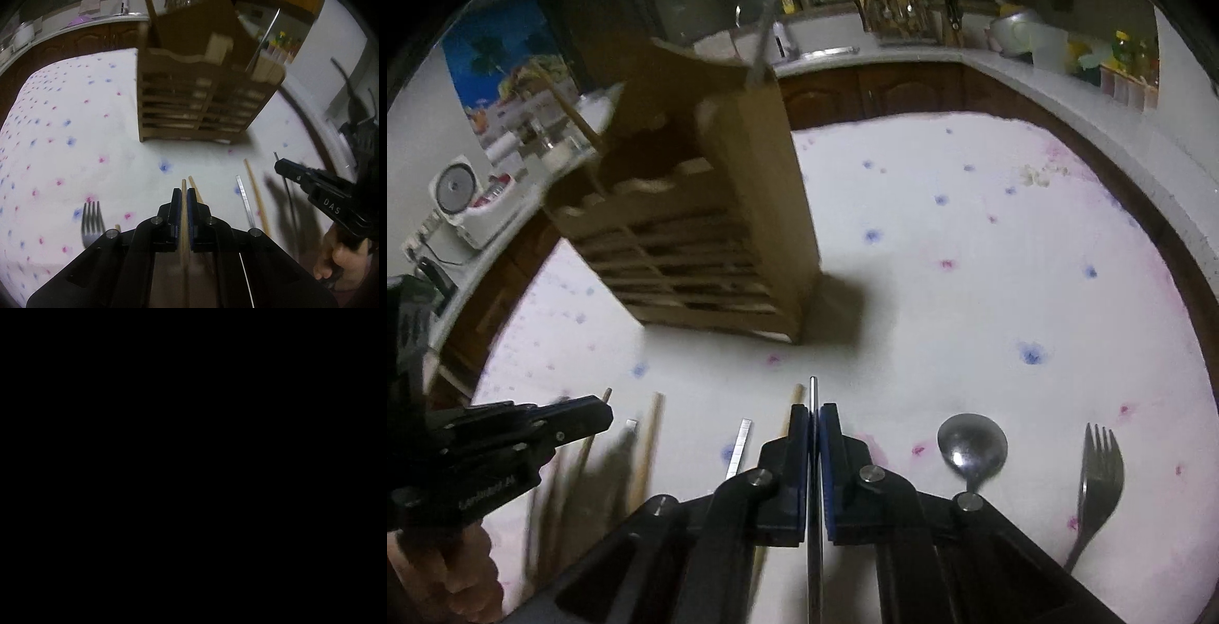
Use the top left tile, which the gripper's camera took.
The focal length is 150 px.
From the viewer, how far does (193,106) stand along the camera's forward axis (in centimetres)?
14.4

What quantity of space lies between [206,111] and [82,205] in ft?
0.560

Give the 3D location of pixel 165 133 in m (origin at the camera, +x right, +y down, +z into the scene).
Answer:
(-0.020, -0.028, 0.176)

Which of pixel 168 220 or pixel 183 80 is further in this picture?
pixel 183 80

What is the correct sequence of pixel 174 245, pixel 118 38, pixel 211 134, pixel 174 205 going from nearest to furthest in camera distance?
pixel 174 245 < pixel 174 205 < pixel 211 134 < pixel 118 38

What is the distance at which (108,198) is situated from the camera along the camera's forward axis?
13.6 centimetres

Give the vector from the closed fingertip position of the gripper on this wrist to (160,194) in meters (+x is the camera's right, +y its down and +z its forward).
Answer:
(-0.023, 0.007, 0.022)

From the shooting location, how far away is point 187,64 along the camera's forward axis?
0.101 m

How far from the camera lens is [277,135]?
0.851 feet

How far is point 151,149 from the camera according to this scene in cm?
17.8

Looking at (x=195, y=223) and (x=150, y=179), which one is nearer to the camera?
(x=195, y=223)

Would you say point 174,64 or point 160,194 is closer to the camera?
point 174,64

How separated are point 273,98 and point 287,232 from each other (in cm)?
36.6

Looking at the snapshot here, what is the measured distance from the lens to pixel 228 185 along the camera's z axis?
17.6 centimetres

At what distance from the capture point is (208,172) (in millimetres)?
180

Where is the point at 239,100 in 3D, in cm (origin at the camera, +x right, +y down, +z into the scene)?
(6.2, -5.9, 14.2)

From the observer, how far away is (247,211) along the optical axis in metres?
0.163

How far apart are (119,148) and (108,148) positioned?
0.015 metres

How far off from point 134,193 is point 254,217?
150 mm

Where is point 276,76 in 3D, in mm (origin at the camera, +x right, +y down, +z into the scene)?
(102, -85, 117)

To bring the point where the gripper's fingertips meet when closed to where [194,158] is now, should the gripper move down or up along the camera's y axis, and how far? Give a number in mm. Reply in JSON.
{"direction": "up", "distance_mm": 31}

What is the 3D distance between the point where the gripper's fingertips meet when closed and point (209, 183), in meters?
0.054

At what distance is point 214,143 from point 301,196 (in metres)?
0.195

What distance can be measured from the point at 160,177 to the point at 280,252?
13.8 cm

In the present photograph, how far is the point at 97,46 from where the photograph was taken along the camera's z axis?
70.9cm

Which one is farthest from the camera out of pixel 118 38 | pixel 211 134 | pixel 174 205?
pixel 118 38

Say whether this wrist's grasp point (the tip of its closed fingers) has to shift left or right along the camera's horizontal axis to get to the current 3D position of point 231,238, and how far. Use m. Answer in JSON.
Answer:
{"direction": "right", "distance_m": 0.025}
